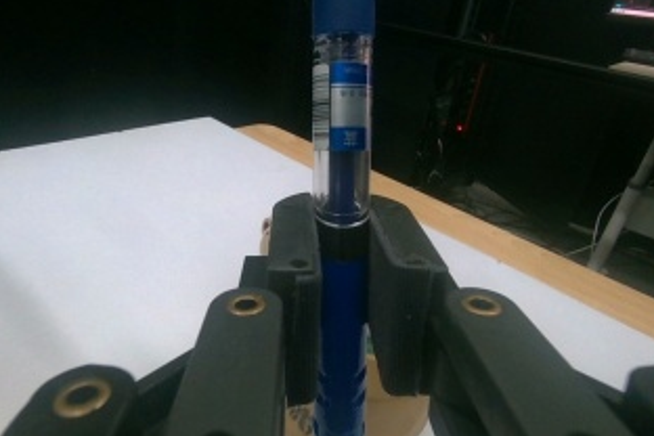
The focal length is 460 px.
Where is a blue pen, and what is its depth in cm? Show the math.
Position in the image: (336, 68)
Edge pixels: (315, 203), (367, 203)
Span in pixels = 367 − 315 = 52 px
Actual span ≈ 1.0 cm
Distance from the camera = focal length × actual span / span in pixels = 460 × 1.0 / 52 = 8.8 cm
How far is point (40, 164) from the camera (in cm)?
42.6
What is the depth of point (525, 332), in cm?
6.0
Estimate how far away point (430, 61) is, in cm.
141.2
